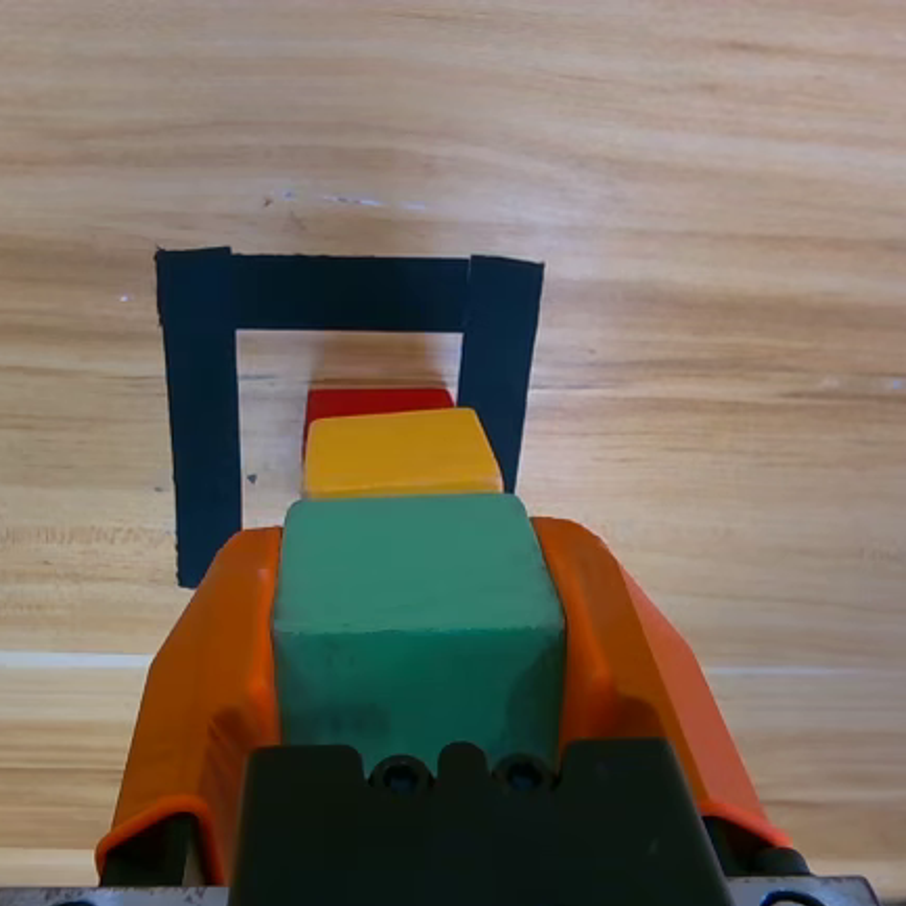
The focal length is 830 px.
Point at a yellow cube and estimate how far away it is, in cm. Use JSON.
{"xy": [434, 450], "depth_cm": 16.2}
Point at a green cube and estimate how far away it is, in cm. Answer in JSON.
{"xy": [421, 632], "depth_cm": 11.3}
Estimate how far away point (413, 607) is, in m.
0.117
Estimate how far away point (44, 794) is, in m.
0.300
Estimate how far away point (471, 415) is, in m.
0.175
